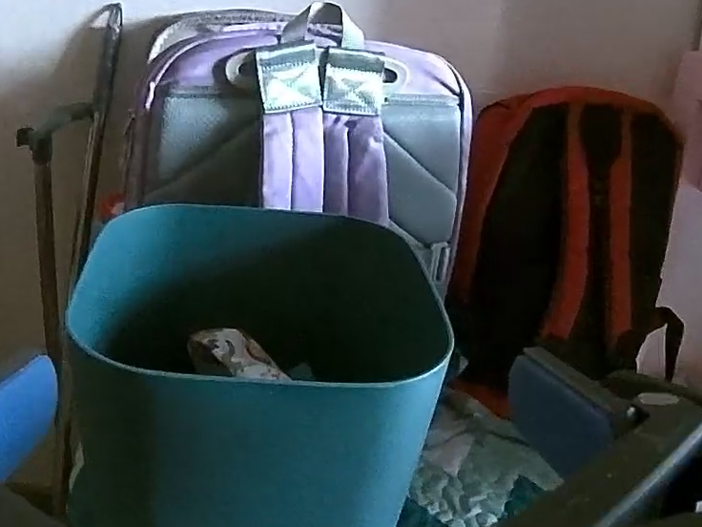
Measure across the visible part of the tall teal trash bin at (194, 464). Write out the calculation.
Physical span: about 19.8 cm
Edge pixels: (75, 381), (443, 379)
Span in pixels = sqrt((443 - 75)^2 + (381 - 379)^2) = 368 px
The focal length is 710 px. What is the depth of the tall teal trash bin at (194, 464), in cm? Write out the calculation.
Distance = focal length * physical span / span in pixels = 710 * 19.8 / 368 = 38.2 cm
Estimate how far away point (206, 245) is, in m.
0.553
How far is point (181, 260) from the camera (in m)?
0.552
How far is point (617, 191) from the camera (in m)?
0.751
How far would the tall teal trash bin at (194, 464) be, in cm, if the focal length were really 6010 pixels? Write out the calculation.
Distance = focal length * physical span / span in pixels = 6010 * 19.8 / 368 = 323.4 cm
